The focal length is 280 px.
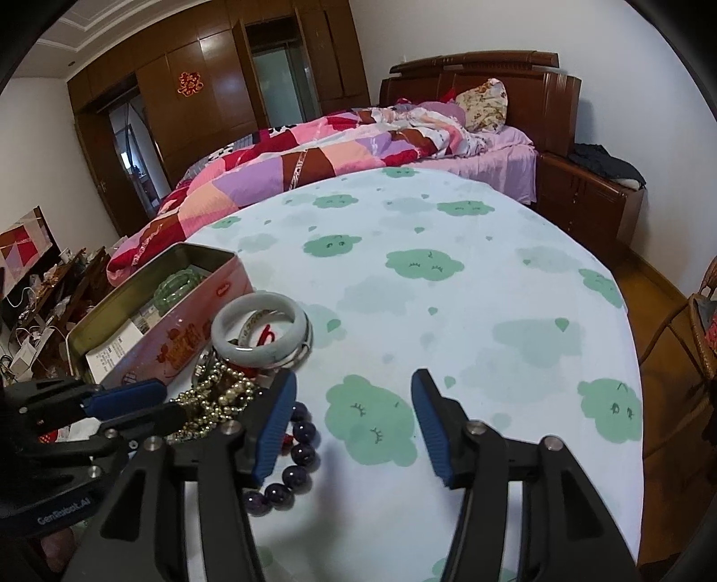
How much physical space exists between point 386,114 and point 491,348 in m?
1.639

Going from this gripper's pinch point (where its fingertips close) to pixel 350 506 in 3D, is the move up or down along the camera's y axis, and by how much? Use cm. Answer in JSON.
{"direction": "down", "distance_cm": 6.3}

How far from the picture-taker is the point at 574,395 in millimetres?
114

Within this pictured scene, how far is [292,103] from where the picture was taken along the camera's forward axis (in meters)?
3.076

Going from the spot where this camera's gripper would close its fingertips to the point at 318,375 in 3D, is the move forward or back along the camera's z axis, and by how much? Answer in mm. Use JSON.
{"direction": "forward", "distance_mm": 48}

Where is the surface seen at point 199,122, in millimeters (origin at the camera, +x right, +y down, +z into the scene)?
(-1691, -2057, 2233)

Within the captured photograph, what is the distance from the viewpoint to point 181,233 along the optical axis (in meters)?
0.766

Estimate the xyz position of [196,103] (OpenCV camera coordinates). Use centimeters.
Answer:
(-170.1, -224.8, 207.0)

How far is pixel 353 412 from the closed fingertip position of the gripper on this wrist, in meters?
0.035

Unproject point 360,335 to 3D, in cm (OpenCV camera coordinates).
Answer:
(0.8, 2.1, 19.6)

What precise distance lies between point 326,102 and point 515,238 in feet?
10.962

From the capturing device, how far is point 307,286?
0.824ft

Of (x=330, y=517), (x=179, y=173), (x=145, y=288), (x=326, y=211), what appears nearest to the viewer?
(x=330, y=517)

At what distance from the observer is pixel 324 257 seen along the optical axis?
280 mm

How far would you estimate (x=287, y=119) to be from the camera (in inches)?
125.39

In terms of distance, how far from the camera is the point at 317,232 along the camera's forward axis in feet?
1.066

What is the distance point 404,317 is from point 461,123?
1.441 metres

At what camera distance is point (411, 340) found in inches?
7.19

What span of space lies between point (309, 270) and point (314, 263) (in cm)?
1.1

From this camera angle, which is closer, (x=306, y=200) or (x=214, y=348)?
(x=214, y=348)

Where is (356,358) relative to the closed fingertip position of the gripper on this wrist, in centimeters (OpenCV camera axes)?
(0.3, -0.1, 5.3)

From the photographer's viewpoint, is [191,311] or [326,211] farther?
[326,211]

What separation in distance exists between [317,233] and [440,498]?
0.972ft

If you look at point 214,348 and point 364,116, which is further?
point 364,116

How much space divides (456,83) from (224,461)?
7.070 feet

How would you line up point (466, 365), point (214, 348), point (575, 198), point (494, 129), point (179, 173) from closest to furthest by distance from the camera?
1. point (466, 365)
2. point (214, 348)
3. point (575, 198)
4. point (494, 129)
5. point (179, 173)

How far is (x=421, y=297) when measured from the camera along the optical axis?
0.689 ft
